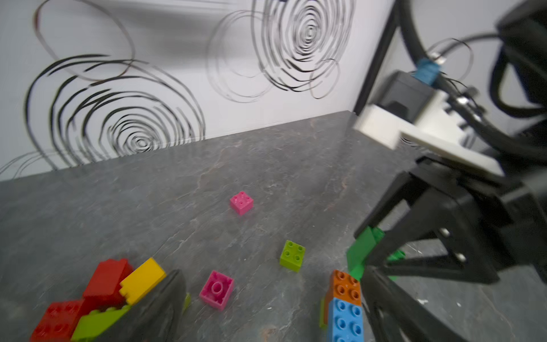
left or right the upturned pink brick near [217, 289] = left
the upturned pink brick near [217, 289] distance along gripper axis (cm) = 9.8
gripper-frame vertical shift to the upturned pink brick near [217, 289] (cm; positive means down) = +15.6
